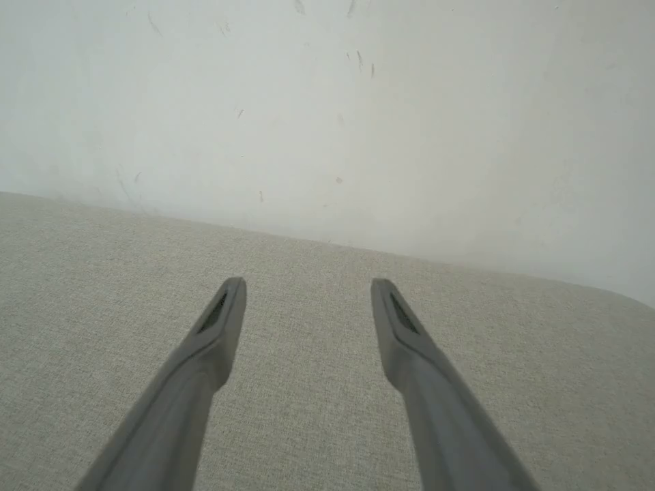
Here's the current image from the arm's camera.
<question>Checking: how far is the spot at pixel (275, 315) from my camera right now in inches? Return JSON.</question>
<answer>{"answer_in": 11.9}</answer>
<question>Estimate depth: the spot at pixel (342, 73). Answer in inches. Return JSON.</question>
<answer>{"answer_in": 16.9}</answer>
<question>Find the distance between the spot at pixel (275, 315) and the spot at pixel (245, 123). Answer in inches. Return JSON.</question>
<answer>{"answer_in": 12.3}</answer>
<question>How far is the spot at pixel (76, 270) from where the picture was taken in inches? Return JSON.</question>
<answer>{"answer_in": 12.7}</answer>
<question>Which one's further back, the spot at pixel (112, 278) or the spot at pixel (629, 124)? Return JSON.</question>
<answer>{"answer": "spot at pixel (629, 124)"}</answer>
<question>Identify the one closer to the camera: the spot at pixel (245, 123) or the spot at pixel (215, 471). Return JSON.</question>
<answer>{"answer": "spot at pixel (215, 471)"}</answer>
<question>How far off is the spot at pixel (76, 270) from the spot at pixel (112, 278) in inches? Return JSON.</question>
<answer>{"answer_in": 1.6}</answer>
<question>Report the point-to-point distance between the spot at pixel (215, 471) and the spot at pixel (629, 124). Answer in inches. Return JSON.</question>
<answer>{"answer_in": 21.4}</answer>
